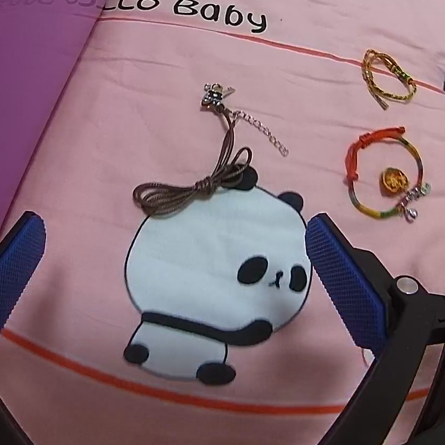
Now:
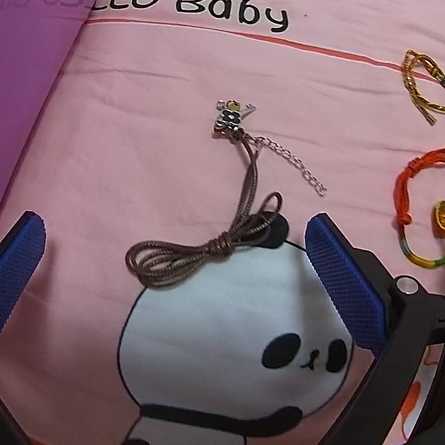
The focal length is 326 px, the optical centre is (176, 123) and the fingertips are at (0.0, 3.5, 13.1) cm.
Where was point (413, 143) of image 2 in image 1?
[366, 122]
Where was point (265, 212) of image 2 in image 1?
[238, 163]
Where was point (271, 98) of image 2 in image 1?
[248, 83]
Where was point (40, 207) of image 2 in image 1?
[65, 159]
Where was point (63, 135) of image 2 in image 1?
[83, 106]
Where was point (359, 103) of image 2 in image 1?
[321, 90]
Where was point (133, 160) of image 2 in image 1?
[139, 125]
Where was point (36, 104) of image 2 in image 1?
[59, 83]
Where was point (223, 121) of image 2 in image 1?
[209, 98]
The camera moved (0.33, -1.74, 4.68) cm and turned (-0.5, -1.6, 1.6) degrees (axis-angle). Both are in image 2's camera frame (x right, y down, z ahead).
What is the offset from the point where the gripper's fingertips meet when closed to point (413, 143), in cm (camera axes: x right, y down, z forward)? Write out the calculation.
Match in image 1: (366, 122)
Lens distortion: too large to triangulate
Depth by eye ≈ 14.9 cm
Right of the camera ≈ 13.5 cm
Down from the camera ≈ 1.1 cm
From the fingertips = (right, down, depth) − fingertips = (13.5, 1.1, 14.9) − (0.0, 3.5, 13.1) = (13.5, -2.4, 1.8) cm
Between the fingers? no
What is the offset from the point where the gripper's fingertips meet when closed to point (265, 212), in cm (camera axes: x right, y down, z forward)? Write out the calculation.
Match in image 1: (238, 163)
Lens distortion: small
Corrected for the turn = (238, 163) rotated by (0.5, 1.6, -1.6) degrees = (248, 158)
Disparity in y = 158 − 212 = -54 px
Pixels from centre = 158 − 123 = 35 px
Depth = (focal length × move down − pixels from centre × move ahead) ÷ disparity = (326 × (-1.74) − 35 × 4.68) ÷ (-54) = (-567.24 − 163.8) ÷ (-54) = -731.04 ÷ (-54) = 13.5 cm
Right of the camera ≈ 3.9 cm
Down from the camera ≈ 3.9 cm
From the fingertips = (right, down, depth) − fingertips = (3.9, 3.9, 13.5) − (0.0, 3.5, 13.1) = (3.9, 0.4, 0.4) cm
Between the fingers? maybe
